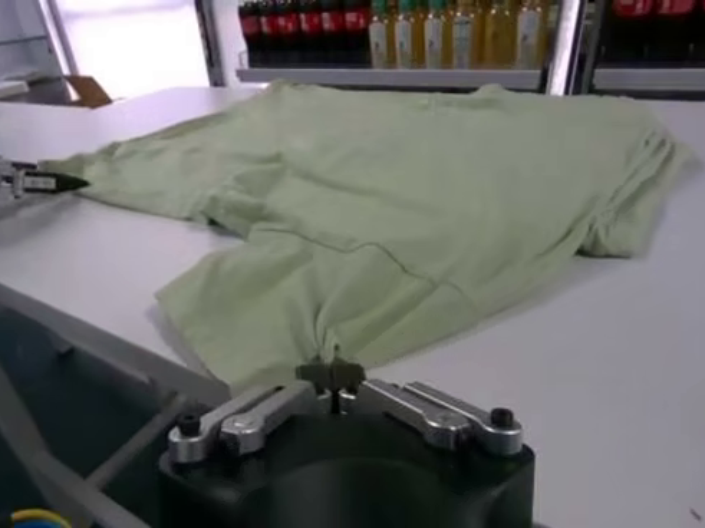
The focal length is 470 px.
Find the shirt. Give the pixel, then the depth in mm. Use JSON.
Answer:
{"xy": [398, 201], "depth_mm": 371}

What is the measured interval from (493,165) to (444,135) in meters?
0.094

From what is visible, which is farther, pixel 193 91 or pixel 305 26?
pixel 305 26

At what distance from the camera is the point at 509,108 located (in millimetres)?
558

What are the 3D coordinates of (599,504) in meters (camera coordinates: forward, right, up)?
(0.170, 0.086, -0.084)

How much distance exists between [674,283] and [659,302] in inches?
0.86

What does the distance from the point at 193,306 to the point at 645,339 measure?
9.17 inches

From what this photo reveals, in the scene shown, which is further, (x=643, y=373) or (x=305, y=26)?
(x=305, y=26)

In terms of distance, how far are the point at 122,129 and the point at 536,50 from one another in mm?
887

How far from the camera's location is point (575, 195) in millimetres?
363

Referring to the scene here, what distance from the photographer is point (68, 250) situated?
0.352 meters

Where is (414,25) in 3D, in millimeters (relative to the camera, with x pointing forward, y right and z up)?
(1160, 148, 584)

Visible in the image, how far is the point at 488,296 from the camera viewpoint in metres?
0.269

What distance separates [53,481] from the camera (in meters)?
0.733

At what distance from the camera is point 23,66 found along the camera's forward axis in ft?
8.923

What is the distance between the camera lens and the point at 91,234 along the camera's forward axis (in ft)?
1.217

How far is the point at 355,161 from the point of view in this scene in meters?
0.445

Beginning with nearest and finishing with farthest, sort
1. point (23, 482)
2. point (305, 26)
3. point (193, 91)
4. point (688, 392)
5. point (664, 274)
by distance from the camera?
point (688, 392)
point (664, 274)
point (193, 91)
point (23, 482)
point (305, 26)
